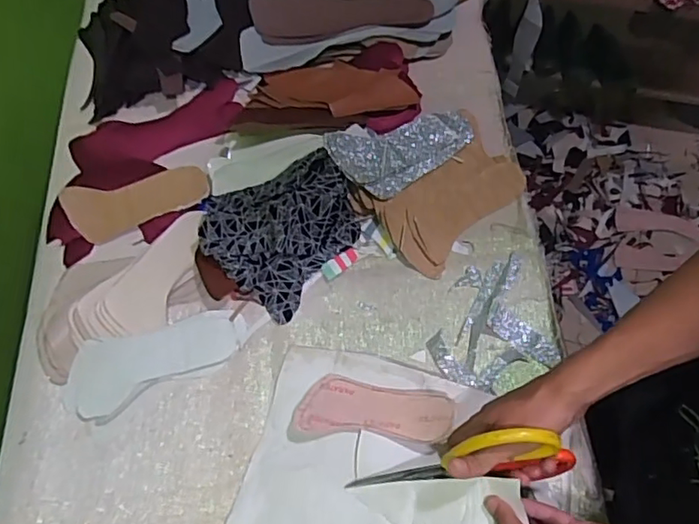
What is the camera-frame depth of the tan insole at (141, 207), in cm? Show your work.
Edge pixels: (66, 216), (210, 191)
Physical size parallel to the image plane ≈ 18.0 cm
Size in pixels = sqrt((210 - 66)^2 + (216 - 191)^2) = 146 px
Focal length ≈ 570 px
Depth = focal length * physical size / size in pixels = 570 * 18.0 / 146 = 70.3 cm
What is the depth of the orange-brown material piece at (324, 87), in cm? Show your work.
Edge pixels: (263, 80), (420, 102)
Physical size parallel to the image plane ≈ 21.5 cm
Size in pixels = sqrt((420 - 263)^2 + (102 - 80)^2) = 159 px
Depth = focal length * physical size / size in pixels = 570 * 21.5 / 159 = 77.1 cm
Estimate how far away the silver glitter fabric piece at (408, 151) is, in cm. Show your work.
Edge pixels: (332, 160), (475, 135)
Physical size parallel to the image plane ≈ 18.1 cm
Size in pixels = sqrt((475 - 332)^2 + (160 - 135)^2) = 145 px
Depth = focal length * physical size / size in pixels = 570 * 18.1 / 145 = 71.2 cm
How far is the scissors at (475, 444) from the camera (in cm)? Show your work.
Edge pixels: (350, 482), (574, 466)
Physical size parallel to the image plane ≈ 20.8 cm
Size in pixels = sqrt((574 - 350)^2 + (482 - 466)^2) = 225 px
Depth = focal length * physical size / size in pixels = 570 * 20.8 / 225 = 52.7 cm
